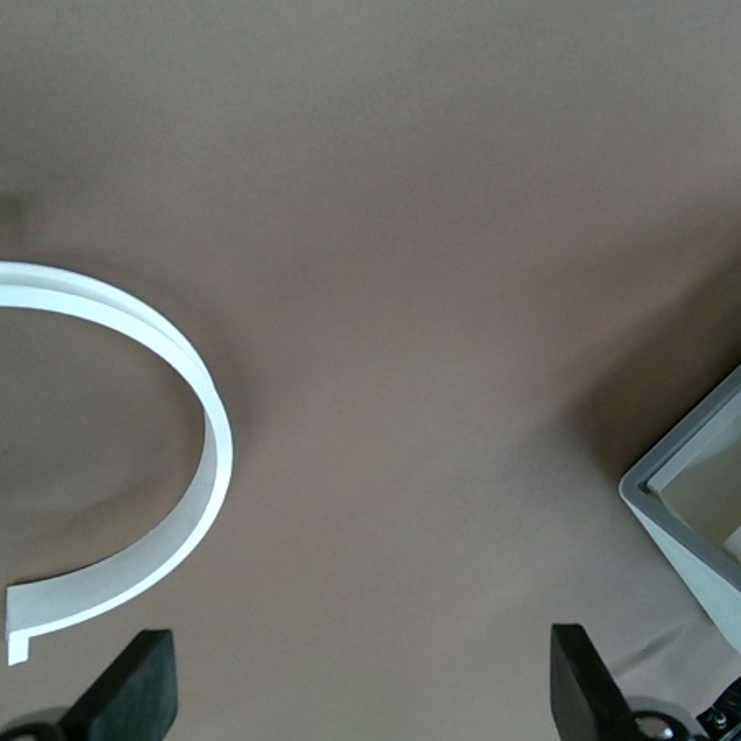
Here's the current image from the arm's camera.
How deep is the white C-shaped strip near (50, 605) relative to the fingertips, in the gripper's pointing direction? 11.1 cm
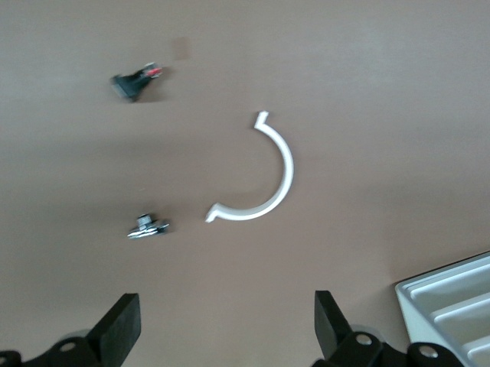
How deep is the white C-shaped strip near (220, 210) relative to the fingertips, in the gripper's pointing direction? 31.7 cm
